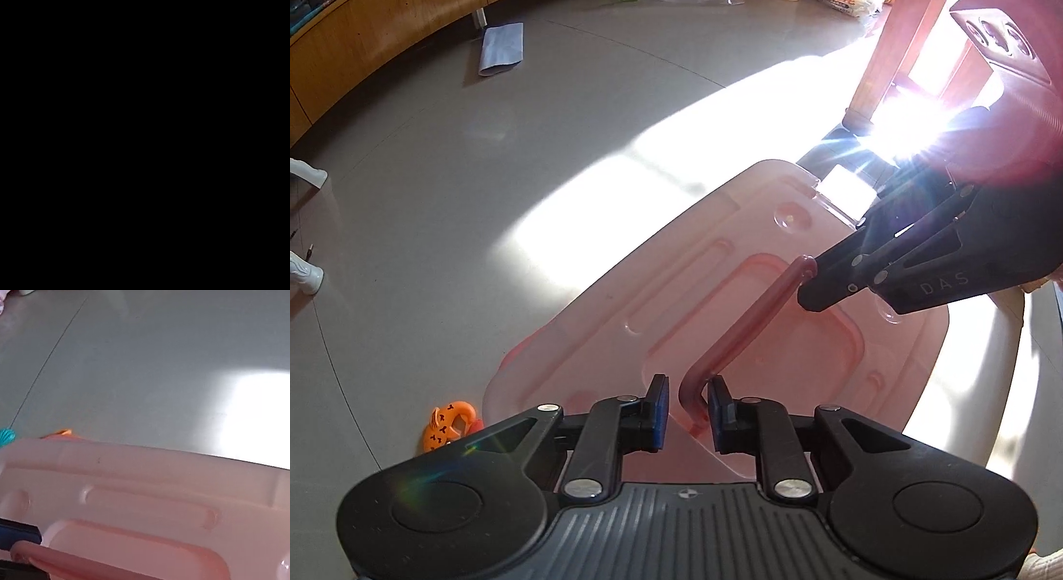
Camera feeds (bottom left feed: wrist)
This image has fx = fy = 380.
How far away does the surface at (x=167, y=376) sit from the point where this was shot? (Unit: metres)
Somewhere near 0.572 m.
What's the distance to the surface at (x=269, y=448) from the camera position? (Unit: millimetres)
I'd say 448 mm.
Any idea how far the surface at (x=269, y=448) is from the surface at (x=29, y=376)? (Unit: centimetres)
Just about 46.3 cm.
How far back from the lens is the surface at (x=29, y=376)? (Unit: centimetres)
That's 70.0 cm.
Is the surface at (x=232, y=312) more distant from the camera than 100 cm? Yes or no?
No
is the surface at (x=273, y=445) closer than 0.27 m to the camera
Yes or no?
No
